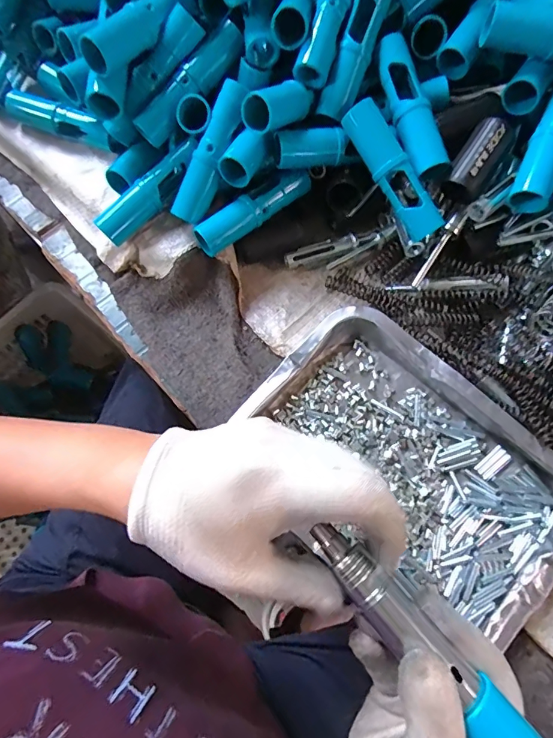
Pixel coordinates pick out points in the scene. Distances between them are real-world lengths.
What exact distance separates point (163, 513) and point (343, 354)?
9.31 inches

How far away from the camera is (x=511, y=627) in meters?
0.307

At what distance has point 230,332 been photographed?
41.2cm

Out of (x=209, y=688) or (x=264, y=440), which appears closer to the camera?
(x=264, y=440)

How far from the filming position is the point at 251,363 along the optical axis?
403 mm

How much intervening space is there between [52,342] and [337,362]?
64.3 cm

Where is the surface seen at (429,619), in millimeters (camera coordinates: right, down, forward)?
(74, 120, 206)

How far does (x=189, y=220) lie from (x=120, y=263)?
0.283ft

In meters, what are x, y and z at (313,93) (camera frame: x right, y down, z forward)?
(0.033, -0.239, 0.373)

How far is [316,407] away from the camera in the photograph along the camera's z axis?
0.377 meters

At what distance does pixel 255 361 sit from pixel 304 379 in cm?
5.2

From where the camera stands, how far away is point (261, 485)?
193 mm

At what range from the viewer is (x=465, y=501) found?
34.6 centimetres

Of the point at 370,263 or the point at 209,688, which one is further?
the point at 370,263

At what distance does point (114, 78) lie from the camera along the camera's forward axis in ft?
1.156

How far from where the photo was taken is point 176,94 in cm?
37.3

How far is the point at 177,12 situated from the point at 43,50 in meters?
0.194

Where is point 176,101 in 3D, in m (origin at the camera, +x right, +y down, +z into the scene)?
(-0.088, -0.235, 0.377)

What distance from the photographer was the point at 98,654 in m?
0.254

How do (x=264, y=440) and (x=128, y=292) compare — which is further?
(x=128, y=292)

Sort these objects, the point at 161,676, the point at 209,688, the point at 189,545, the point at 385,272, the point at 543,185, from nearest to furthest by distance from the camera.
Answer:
the point at 189,545 < the point at 161,676 < the point at 209,688 < the point at 543,185 < the point at 385,272

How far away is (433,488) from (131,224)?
0.352 meters

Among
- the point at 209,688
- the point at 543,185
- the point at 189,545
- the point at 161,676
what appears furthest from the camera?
the point at 543,185
